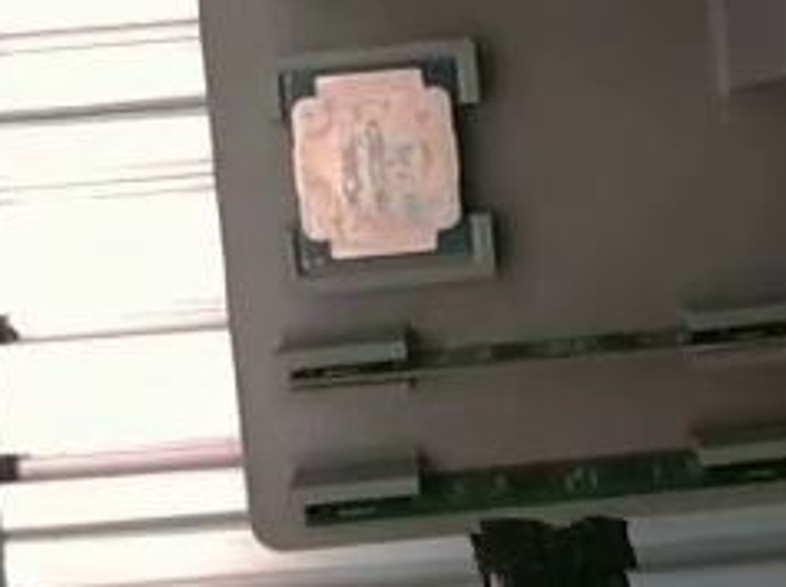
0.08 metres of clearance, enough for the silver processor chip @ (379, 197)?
Yes
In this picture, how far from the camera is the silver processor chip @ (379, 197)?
About 35.1 centimetres
